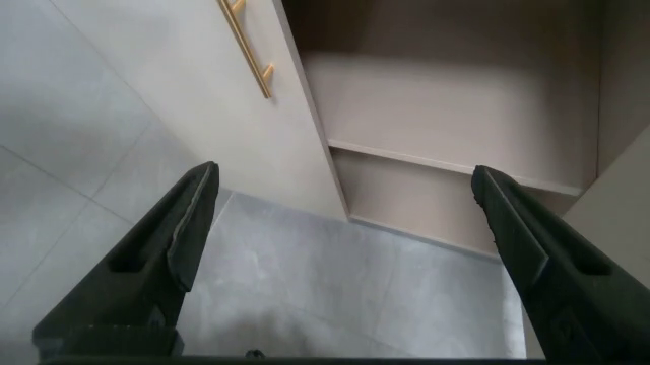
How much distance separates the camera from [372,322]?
2.475ft

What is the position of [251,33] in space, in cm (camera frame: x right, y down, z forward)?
(-8.5, -17.3, 38.3)

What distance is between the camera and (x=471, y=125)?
530 mm

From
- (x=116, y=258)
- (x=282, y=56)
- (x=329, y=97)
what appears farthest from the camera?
(x=329, y=97)

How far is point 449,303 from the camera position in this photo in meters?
0.734

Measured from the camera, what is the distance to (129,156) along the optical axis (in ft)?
2.254

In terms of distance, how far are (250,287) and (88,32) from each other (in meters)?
0.647

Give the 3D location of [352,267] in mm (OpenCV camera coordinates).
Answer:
(72, 214, 828)

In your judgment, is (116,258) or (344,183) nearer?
(116,258)

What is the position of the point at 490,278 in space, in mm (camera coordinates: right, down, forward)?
(375, 218, 741)

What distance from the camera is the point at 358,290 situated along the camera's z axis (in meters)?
0.798

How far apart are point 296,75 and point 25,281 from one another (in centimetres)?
61.3

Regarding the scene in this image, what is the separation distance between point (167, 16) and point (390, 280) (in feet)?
2.252

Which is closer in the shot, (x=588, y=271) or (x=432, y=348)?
(x=588, y=271)

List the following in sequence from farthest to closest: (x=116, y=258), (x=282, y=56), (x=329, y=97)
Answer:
(x=329, y=97), (x=282, y=56), (x=116, y=258)

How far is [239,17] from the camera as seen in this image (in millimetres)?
365

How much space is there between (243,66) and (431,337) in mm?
657

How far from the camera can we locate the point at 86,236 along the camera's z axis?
2.154 ft

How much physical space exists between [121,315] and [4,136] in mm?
642

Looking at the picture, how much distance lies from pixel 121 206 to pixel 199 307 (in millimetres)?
344

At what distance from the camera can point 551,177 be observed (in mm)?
448

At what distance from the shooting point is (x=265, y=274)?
2.865ft

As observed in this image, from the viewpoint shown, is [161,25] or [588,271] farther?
[161,25]
